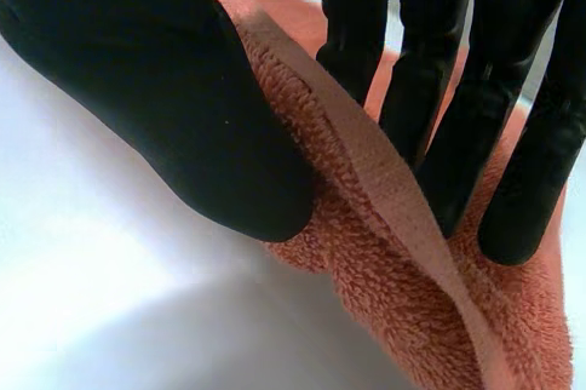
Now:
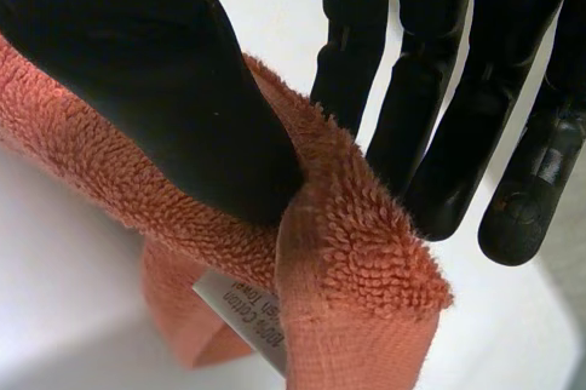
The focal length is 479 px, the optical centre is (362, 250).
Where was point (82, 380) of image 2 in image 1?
out of view
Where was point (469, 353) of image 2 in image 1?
out of view
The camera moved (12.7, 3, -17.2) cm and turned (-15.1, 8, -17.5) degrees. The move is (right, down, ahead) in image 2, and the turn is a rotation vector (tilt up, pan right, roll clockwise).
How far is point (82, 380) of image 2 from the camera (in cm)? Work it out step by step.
In image 1: out of view, so can't triangulate
Estimated depth ≈ 26.3 cm
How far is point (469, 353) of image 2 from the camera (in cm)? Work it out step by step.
In image 1: out of view, so can't triangulate
Estimated depth ≈ 51.4 cm
